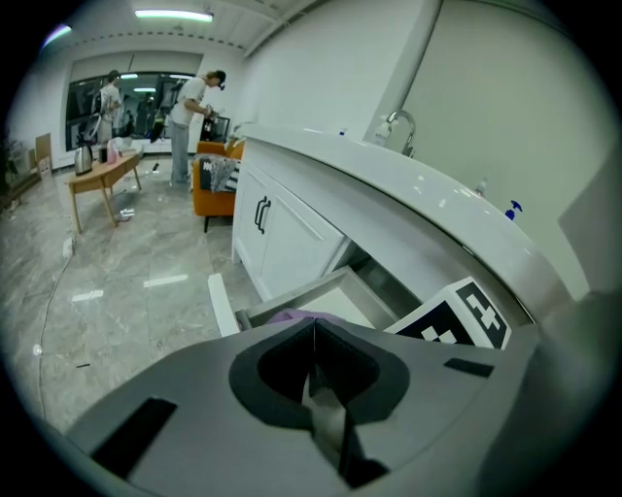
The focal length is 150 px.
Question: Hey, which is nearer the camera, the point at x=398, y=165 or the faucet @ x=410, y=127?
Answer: The closer one is the point at x=398, y=165.

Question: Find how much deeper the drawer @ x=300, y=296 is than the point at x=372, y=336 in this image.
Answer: Roughly 15.8 centimetres.

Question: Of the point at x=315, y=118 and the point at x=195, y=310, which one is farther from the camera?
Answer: the point at x=315, y=118

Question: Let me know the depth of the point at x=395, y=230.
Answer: Depth: 18.4 centimetres.

